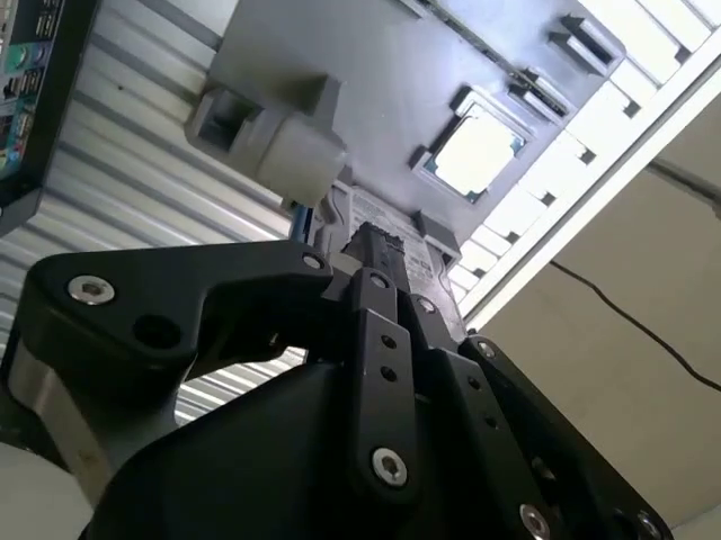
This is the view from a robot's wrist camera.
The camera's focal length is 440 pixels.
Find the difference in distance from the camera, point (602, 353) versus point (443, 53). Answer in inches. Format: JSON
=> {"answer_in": 48}
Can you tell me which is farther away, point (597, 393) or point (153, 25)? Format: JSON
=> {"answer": "point (597, 393)"}
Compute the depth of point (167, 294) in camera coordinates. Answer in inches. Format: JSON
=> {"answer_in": 3}
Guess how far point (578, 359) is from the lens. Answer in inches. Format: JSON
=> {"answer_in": 60}
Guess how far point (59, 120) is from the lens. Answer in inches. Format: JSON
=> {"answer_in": 12}
